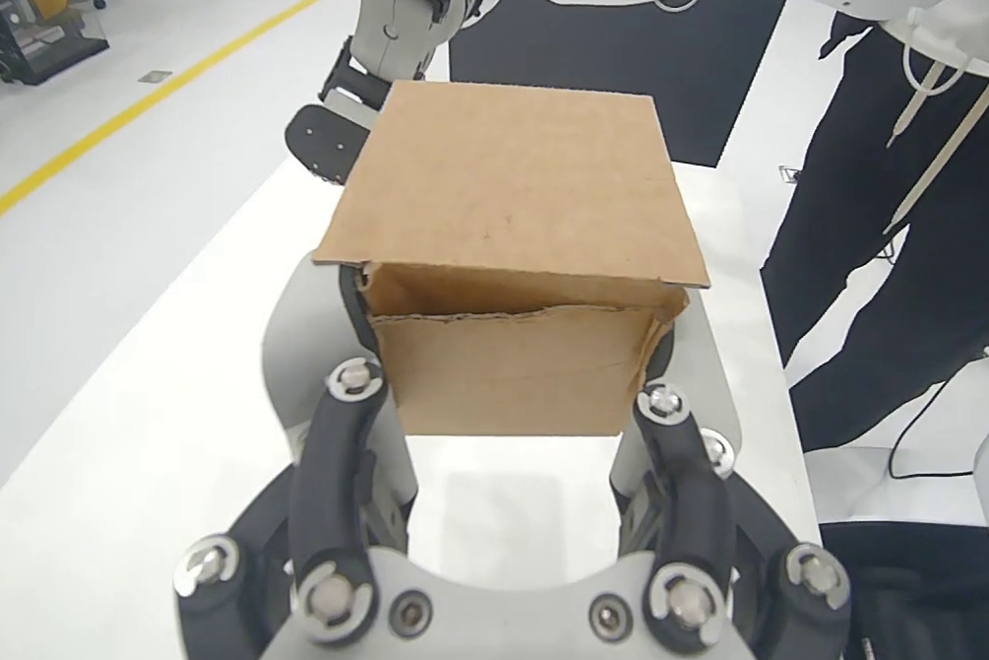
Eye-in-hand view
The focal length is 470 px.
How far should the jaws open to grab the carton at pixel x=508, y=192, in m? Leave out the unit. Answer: 0.082
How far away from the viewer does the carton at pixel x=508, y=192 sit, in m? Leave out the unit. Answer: 0.113
